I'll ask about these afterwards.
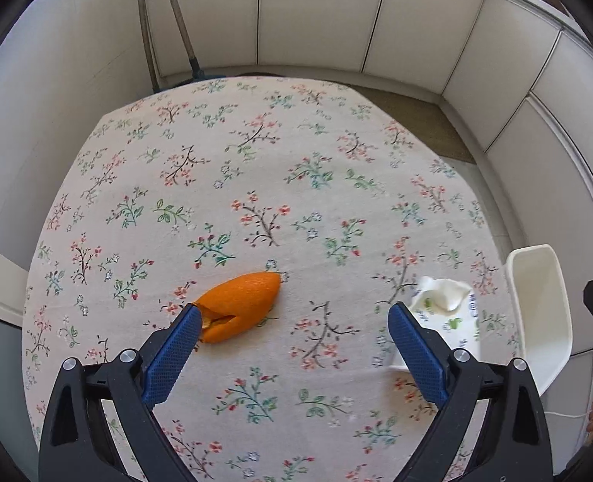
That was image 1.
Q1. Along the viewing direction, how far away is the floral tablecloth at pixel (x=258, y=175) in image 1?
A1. about 23.1 cm

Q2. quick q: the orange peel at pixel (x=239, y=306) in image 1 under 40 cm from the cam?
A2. yes

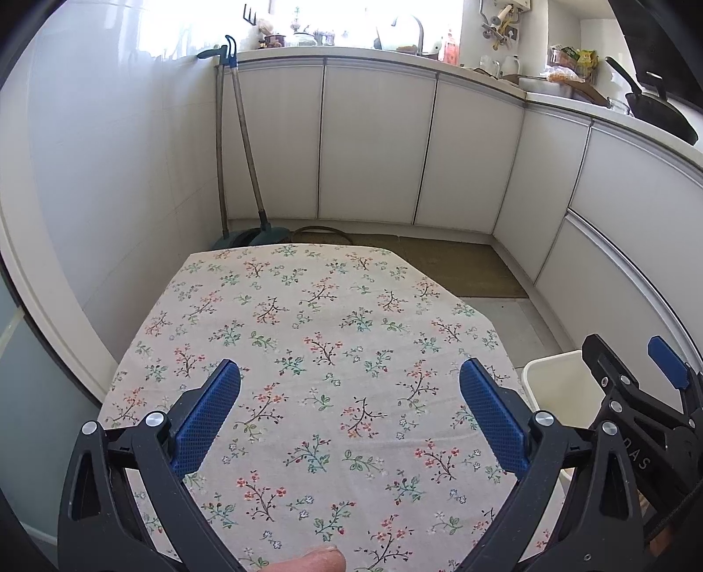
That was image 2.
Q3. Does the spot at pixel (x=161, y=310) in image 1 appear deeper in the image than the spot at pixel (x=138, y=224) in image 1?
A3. no

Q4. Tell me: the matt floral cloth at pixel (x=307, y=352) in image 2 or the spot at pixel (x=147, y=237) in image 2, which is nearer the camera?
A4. the matt floral cloth at pixel (x=307, y=352) in image 2

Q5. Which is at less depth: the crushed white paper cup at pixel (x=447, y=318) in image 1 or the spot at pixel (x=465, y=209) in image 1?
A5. the crushed white paper cup at pixel (x=447, y=318) in image 1

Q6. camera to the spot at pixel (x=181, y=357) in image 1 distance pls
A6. about 8.4 cm

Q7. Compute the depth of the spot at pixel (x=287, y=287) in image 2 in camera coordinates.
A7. about 45.3 cm

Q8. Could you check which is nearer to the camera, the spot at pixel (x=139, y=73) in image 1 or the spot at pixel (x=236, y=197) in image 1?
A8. the spot at pixel (x=236, y=197) in image 1

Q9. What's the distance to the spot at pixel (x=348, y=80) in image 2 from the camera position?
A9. about 73.7 cm

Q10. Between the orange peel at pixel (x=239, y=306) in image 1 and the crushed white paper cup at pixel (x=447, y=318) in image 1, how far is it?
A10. about 16.6 cm

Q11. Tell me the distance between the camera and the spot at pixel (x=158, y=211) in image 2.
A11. about 56.1 cm

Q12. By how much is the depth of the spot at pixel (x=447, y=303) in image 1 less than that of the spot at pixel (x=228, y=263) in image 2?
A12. 33.1 cm

